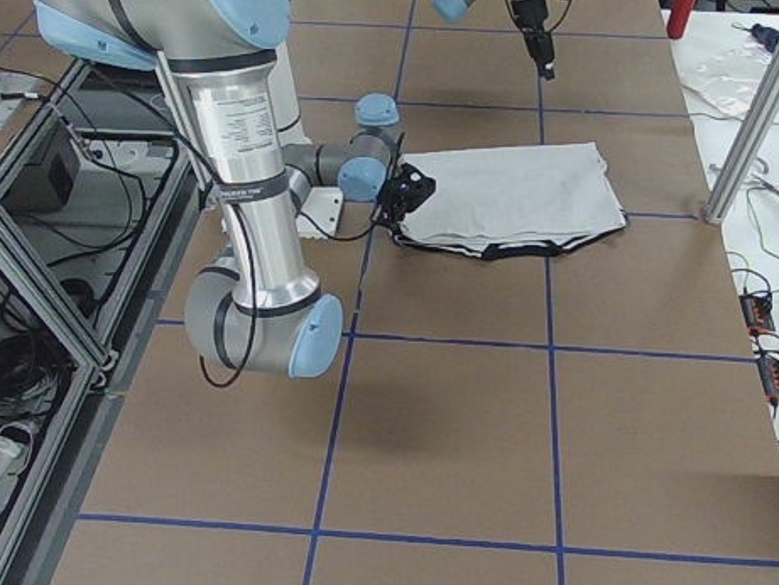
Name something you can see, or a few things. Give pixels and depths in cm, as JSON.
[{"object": "orange electronics board", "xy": [757, 315], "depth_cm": 138.1}, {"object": "clear plastic sheet", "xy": [730, 76], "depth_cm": 197.2}]
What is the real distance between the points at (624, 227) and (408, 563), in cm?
89.2
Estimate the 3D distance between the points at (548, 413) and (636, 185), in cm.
69.8
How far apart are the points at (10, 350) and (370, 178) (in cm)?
165.3
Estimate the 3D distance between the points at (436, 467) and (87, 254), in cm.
193.7
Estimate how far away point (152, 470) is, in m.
1.08
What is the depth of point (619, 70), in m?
1.82
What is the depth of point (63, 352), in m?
2.03
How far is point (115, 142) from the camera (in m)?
2.82
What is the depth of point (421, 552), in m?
1.00
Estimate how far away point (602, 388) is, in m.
1.19
